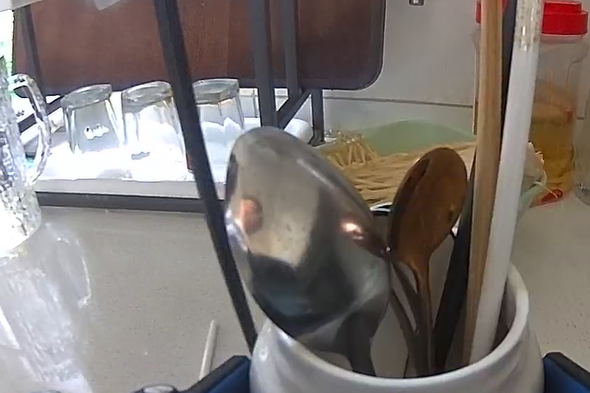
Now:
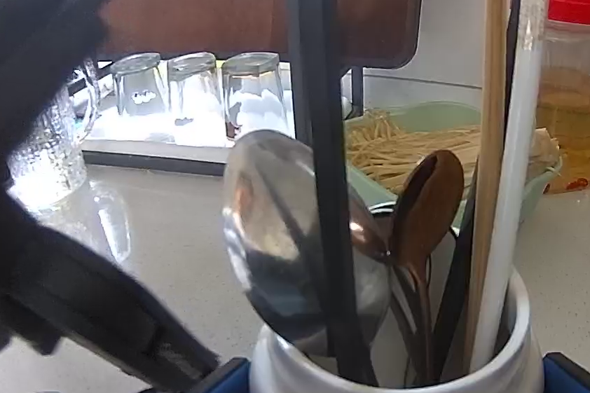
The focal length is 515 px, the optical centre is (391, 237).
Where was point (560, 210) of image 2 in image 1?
[540, 223]
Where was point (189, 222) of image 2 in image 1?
[157, 263]
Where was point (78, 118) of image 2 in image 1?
[29, 157]
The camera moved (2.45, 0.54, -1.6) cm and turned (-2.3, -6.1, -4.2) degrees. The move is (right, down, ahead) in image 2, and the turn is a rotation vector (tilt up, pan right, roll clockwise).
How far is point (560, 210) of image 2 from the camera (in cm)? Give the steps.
Match in image 1: (540, 223)
Lens distortion: too large to triangulate
Depth by eye ~ 39.1 cm
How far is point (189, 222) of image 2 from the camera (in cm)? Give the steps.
Match in image 1: (157, 263)
Lens distortion: too large to triangulate
Depth by eye ~ 37.1 cm
